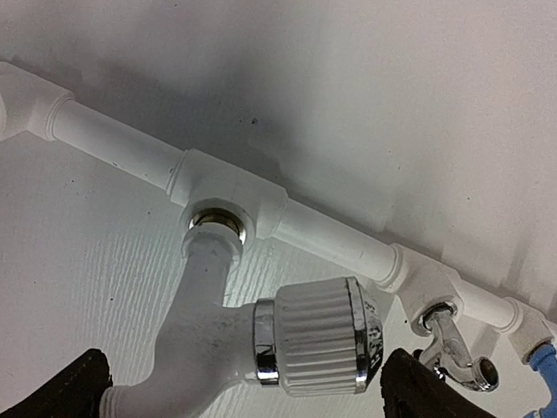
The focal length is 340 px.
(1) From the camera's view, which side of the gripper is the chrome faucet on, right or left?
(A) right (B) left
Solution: A
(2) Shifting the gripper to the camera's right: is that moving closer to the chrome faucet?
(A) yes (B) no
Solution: A
